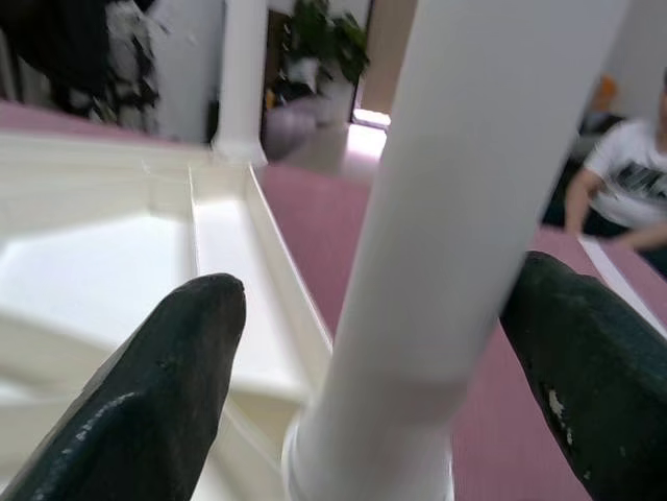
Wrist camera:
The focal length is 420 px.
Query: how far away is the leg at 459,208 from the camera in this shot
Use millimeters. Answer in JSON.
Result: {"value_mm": 73}
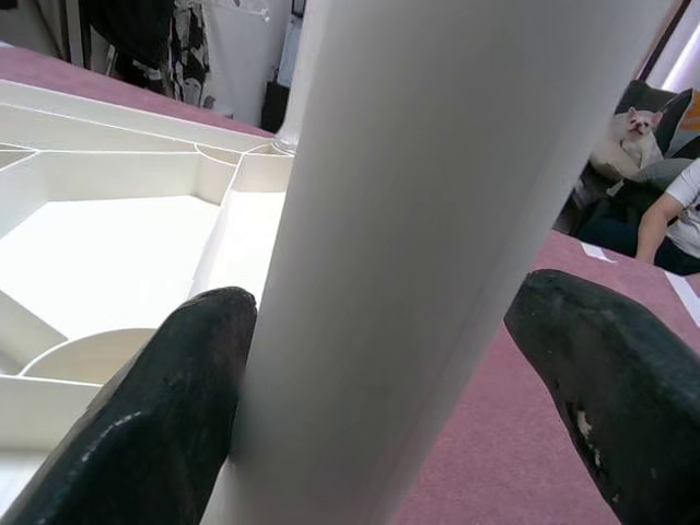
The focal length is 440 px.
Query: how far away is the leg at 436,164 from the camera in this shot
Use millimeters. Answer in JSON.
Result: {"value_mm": 53}
